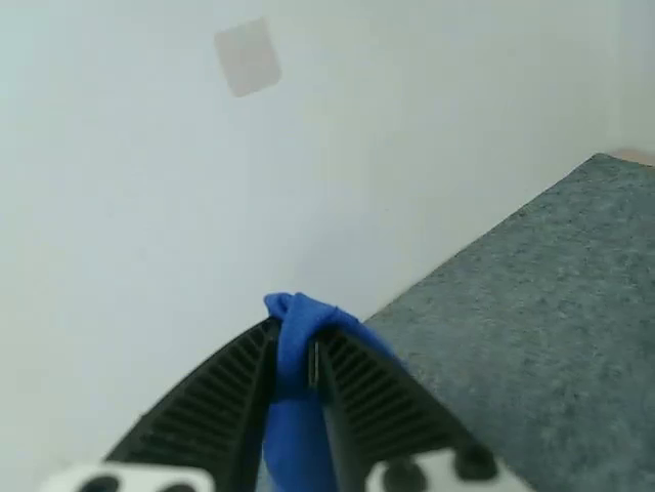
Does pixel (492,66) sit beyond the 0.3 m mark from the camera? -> Yes.
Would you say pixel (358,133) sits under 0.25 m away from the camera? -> No.
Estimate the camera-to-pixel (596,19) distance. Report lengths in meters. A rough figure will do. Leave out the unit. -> 0.67
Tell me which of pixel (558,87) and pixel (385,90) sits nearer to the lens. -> pixel (385,90)
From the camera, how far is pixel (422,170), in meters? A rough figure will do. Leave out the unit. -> 0.61
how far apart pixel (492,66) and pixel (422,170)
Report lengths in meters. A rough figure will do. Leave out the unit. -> 0.16
